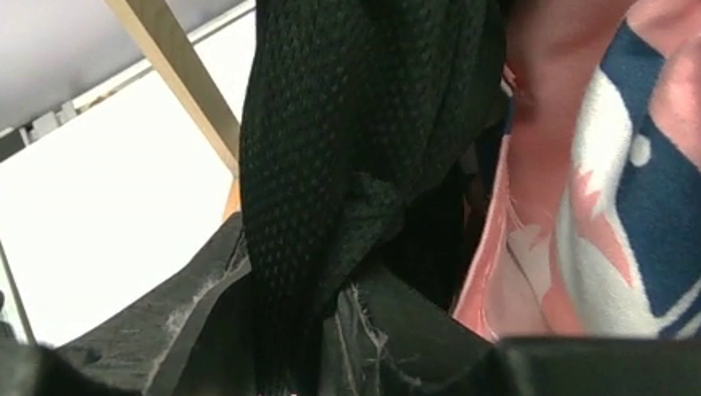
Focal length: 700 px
How far does the camera sit from pixel <353, 193>? No need to be exact. Approximately 116 mm.
I'd like the distance from the camera to pixel <171, 184>. No need to be exact. Approximately 540 mm.
Is pixel <13, 78> out past 200 mm from the camera? Yes.
From the camera, how far is pixel <385, 126>? No need to be exact. Approximately 115 mm.
Report the depth value at pixel <174, 7>. No need to be exact. Approximately 588 mm.
How far is pixel <13, 160> from where the picture was taken? No need to be exact. Approximately 568 mm.
Is pixel <384, 348> less than 40 mm out from the lens? No.
What is the distance between pixel <174, 7> and pixel <353, 193>, measured point to point? No need to be exact. Approximately 523 mm.
